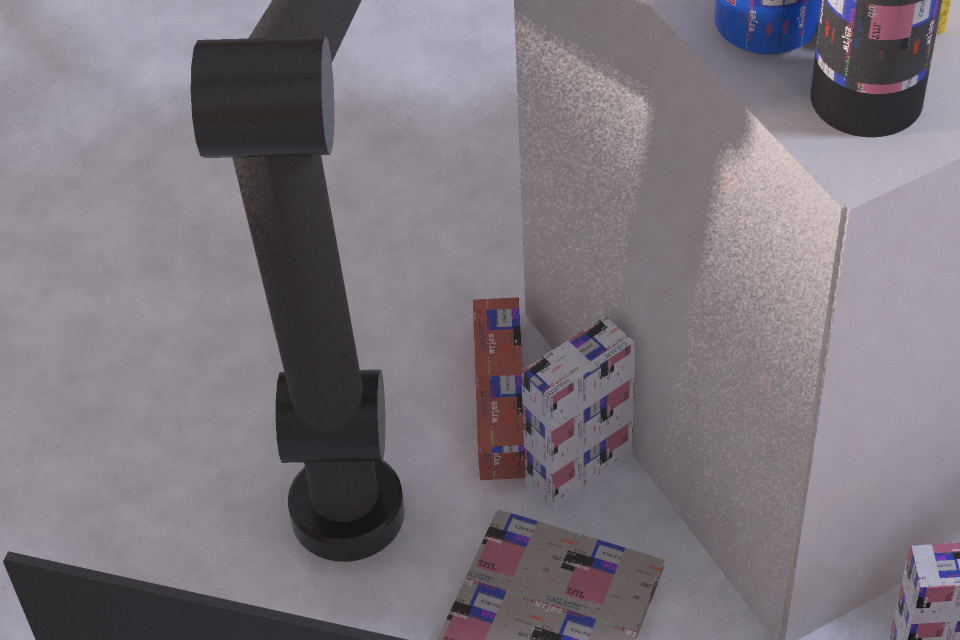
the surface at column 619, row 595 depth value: 1.73 m
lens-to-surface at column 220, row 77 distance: 1.29 m
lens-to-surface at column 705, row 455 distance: 1.67 m
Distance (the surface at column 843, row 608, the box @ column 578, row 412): 0.29 m
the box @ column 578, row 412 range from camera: 1.72 m
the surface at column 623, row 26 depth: 1.47 m
